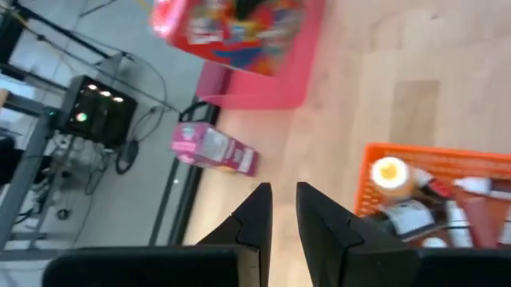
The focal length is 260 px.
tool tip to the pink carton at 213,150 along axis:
216mm
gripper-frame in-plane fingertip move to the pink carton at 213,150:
left 68mm / down 64mm
